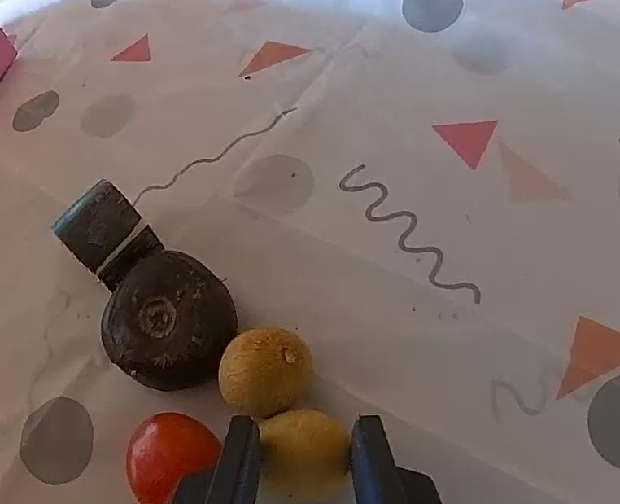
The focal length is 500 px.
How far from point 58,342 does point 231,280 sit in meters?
0.07

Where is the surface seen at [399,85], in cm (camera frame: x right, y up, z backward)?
(3.8, 7.3, -20.7)

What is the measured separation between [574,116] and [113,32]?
257 mm

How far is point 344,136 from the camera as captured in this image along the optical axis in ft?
0.65

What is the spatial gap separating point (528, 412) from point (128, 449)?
4.64 inches

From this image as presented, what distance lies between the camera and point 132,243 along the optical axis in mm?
156

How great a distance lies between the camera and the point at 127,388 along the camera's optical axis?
0.504 ft

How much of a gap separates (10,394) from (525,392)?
17.9 cm

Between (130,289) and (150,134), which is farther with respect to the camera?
(150,134)

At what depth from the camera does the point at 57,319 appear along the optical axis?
0.563 feet

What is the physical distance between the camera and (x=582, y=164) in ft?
0.57

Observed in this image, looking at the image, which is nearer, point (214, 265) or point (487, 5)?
point (214, 265)

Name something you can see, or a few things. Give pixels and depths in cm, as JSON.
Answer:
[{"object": "red tomato", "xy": [171, 456], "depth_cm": 12.2}, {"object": "patterned tablecloth", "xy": [560, 137], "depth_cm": 18.1}, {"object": "small yellow-green fruit", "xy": [305, 454], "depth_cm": 11.5}, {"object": "dark round vegetable", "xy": [167, 317], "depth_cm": 14.3}]

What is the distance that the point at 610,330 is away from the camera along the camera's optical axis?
0.14 m

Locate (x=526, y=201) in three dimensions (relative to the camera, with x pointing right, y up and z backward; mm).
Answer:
(78, 19, -169)

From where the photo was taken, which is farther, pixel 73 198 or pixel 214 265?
pixel 73 198

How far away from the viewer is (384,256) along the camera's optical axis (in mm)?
166

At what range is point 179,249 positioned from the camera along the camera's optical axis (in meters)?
0.18
